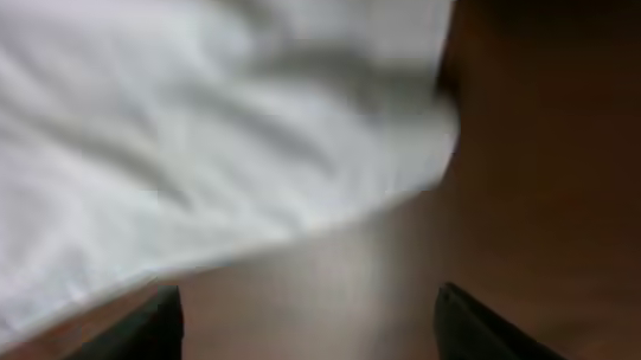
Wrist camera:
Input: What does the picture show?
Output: A blurry close-up of crumpled white fabric over a dark brown surface, with two dark gripper tips at the bottom edge.
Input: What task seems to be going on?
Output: The gripper seems to be handling or about to grasp a piece of fabric.
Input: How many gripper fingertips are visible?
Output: Two
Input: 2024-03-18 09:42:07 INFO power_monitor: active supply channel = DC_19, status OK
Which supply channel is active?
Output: DC_19
Input: i need the depth for the spot at pixel (84, 212)
Output: Looks like 220mm.
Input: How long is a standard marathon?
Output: About 42.2 kilometres
